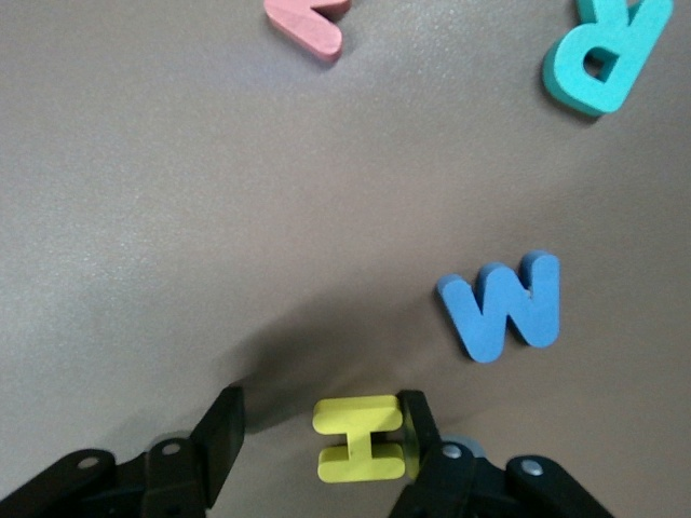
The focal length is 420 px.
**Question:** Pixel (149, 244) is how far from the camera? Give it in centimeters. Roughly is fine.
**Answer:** Close to 14 centimeters.

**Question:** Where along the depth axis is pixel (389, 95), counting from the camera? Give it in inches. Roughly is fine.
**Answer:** Roughly 5 inches.

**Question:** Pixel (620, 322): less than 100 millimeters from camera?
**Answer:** No

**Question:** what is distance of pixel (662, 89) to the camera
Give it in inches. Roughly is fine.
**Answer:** The depth is 5 inches.

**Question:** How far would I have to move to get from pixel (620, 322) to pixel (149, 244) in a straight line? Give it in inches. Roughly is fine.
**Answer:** Straight line: 6 inches.

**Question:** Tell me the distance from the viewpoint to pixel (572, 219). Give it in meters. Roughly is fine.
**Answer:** Around 0.14 meters.

